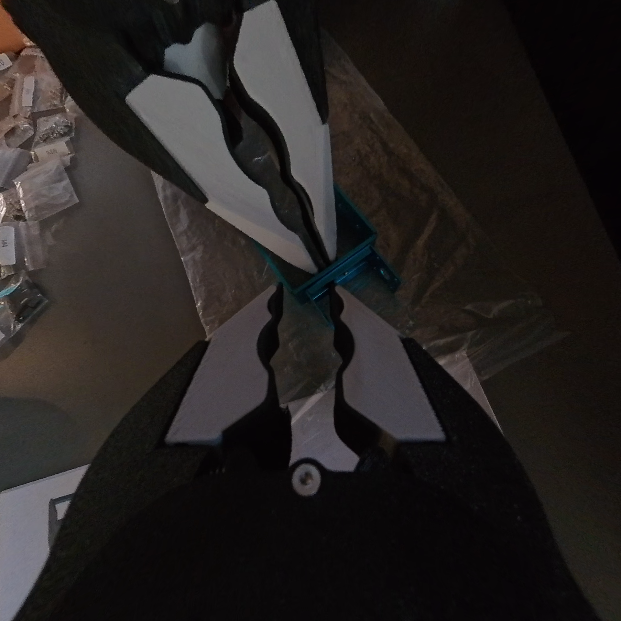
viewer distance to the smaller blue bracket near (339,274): 0.143 meters
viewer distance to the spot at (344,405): 0.072 meters
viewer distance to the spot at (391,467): 0.064 meters
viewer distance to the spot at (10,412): 0.172 meters
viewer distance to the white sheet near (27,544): 0.149 meters
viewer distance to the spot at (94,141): 0.223 meters
